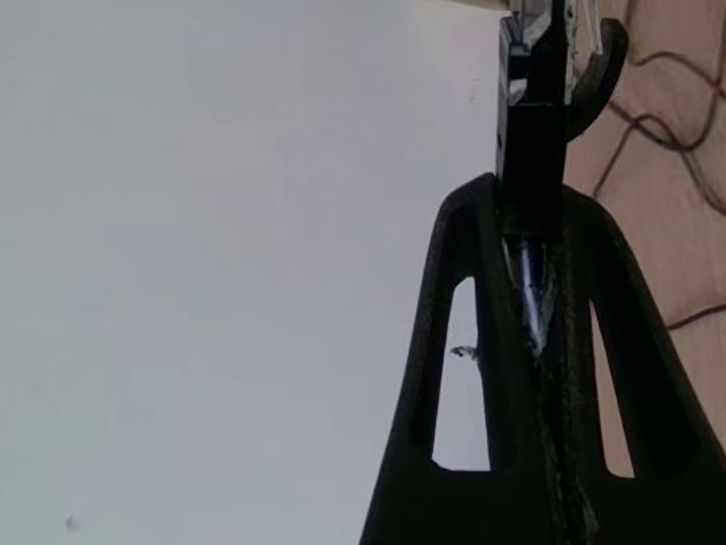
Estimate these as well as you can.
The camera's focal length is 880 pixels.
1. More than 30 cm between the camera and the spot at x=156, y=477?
Yes
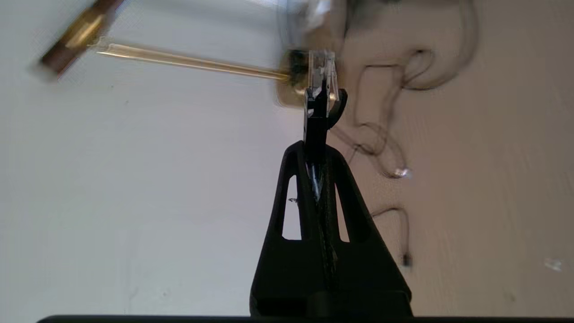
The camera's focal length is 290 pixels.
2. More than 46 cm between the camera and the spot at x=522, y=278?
No
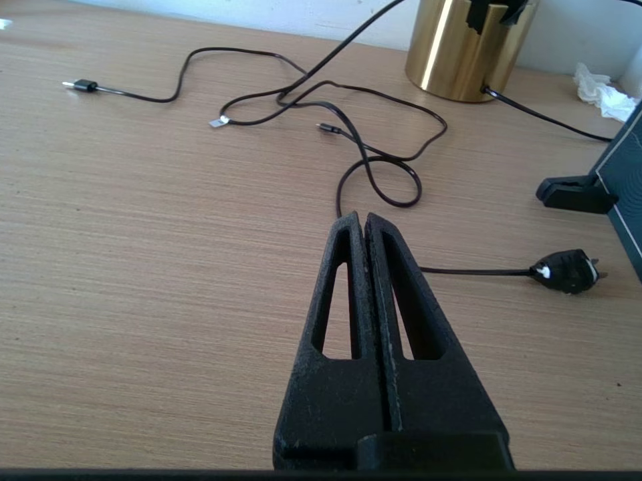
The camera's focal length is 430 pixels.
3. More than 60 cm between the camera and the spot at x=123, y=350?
No
